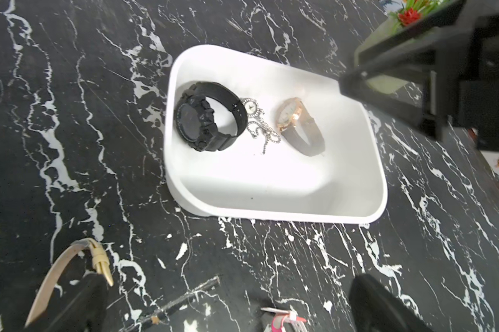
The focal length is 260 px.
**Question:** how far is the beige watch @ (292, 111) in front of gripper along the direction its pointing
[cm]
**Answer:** 24.1

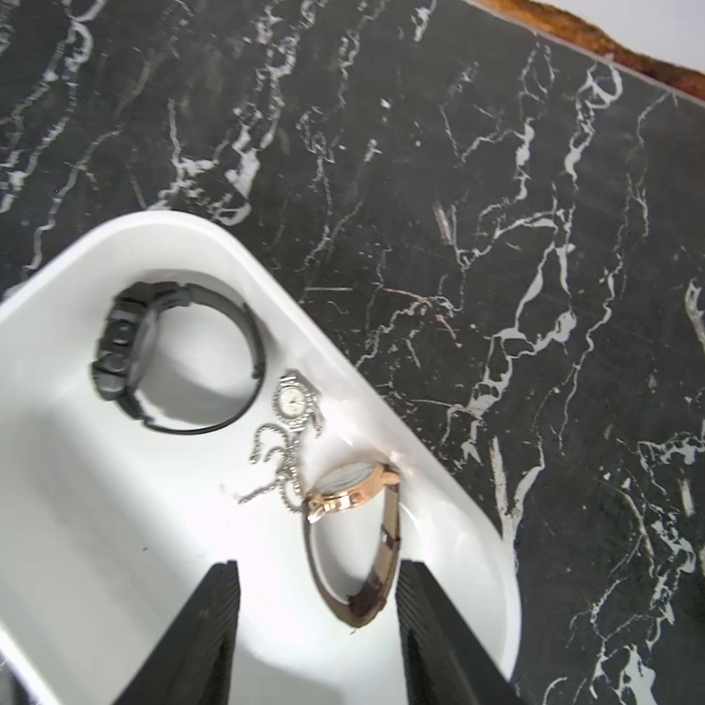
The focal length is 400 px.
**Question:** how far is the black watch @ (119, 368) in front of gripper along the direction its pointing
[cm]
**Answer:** 9.6

